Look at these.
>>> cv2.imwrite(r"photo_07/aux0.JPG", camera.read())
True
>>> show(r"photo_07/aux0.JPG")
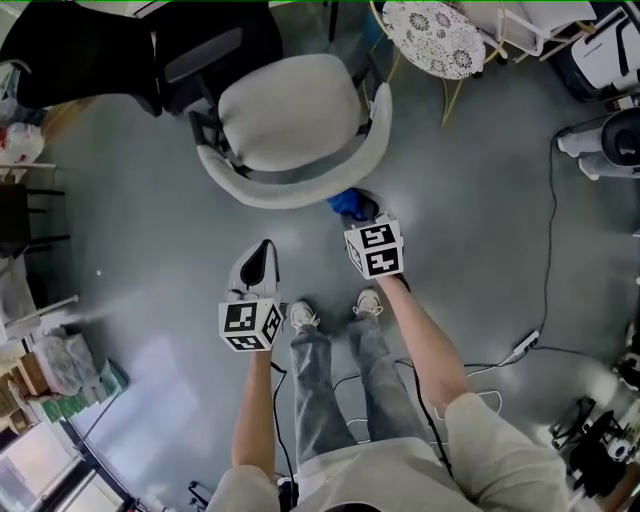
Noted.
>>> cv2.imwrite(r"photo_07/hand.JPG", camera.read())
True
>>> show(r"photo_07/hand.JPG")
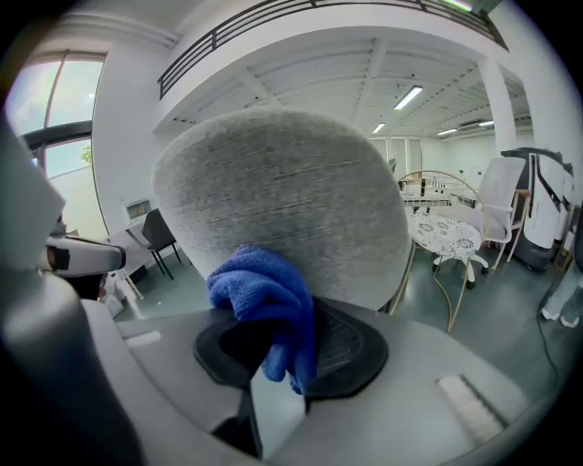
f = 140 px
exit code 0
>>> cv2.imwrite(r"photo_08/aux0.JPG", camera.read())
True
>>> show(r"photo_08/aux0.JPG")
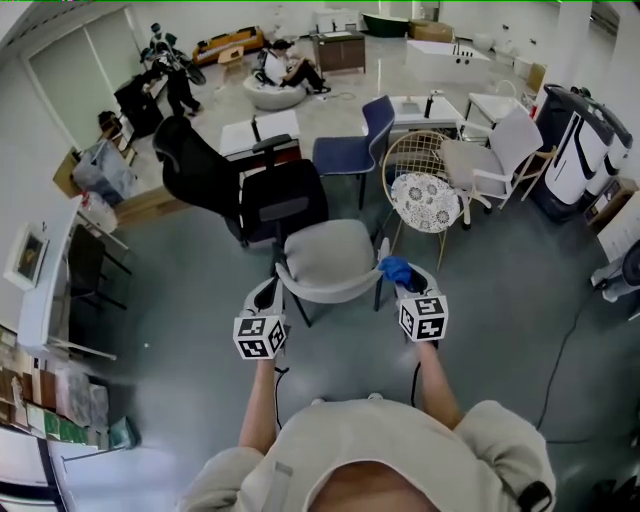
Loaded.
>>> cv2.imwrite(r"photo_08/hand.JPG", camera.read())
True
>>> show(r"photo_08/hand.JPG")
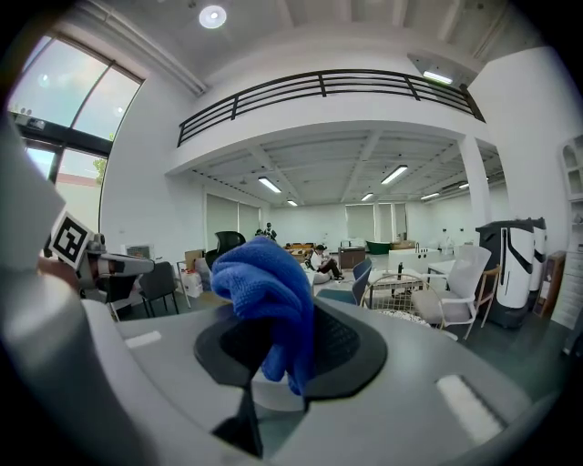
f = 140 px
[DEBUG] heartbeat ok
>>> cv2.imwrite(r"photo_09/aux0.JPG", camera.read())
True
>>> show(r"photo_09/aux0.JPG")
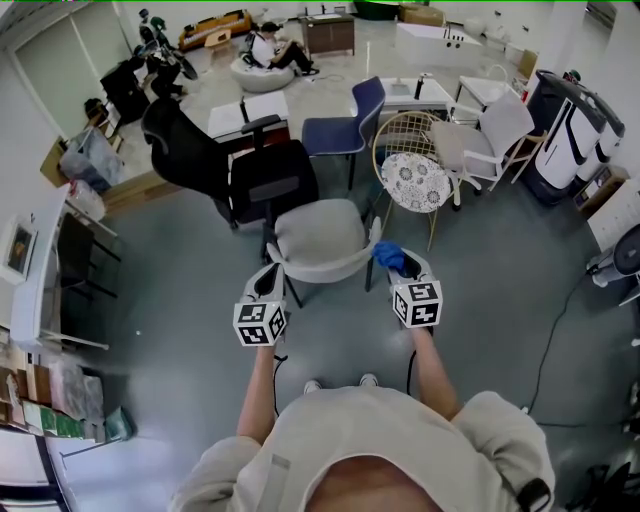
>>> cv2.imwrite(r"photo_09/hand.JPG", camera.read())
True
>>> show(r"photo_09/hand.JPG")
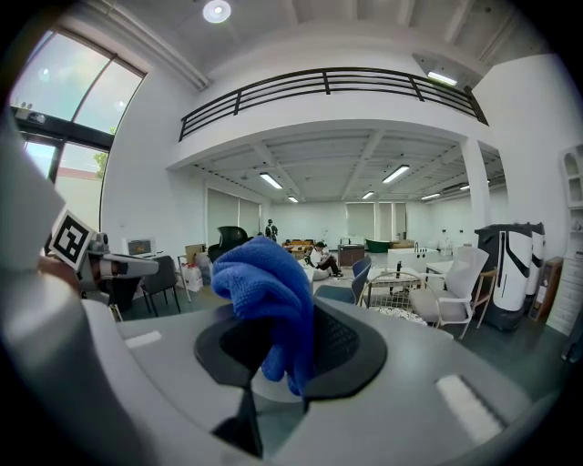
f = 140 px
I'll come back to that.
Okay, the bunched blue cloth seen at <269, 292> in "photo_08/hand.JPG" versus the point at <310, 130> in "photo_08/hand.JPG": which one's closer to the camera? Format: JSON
{"estimate": "bunched blue cloth seen at <269, 292> in \"photo_08/hand.JPG\""}
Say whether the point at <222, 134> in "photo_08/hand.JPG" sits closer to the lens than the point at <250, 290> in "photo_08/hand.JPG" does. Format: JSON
{"estimate": false}
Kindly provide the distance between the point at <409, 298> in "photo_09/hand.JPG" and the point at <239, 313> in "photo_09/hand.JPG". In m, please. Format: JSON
{"estimate_m": 1.538}
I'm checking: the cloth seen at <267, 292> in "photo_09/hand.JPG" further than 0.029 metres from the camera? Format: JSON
{"estimate": true}
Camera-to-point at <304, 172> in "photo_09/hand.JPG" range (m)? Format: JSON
{"estimate_m": 3.624}
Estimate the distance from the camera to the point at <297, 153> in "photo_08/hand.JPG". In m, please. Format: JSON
{"estimate_m": 2.488}
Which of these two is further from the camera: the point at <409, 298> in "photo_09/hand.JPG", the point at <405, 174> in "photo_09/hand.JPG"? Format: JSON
{"estimate": "point at <405, 174> in \"photo_09/hand.JPG\""}
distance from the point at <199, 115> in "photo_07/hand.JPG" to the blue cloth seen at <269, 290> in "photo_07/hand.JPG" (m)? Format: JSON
{"estimate_m": 3.807}
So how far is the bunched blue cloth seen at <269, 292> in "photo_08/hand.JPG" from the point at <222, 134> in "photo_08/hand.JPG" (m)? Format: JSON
{"estimate_m": 2.457}
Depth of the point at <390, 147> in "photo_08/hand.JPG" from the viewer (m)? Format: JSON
{"estimate_m": 2.099}
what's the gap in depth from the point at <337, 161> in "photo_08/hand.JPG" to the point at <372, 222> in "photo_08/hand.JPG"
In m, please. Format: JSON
{"estimate_m": 2.412}
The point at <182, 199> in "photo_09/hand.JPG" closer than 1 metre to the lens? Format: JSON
{"estimate": false}
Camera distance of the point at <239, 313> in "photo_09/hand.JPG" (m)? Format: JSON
{"estimate_m": 0.062}
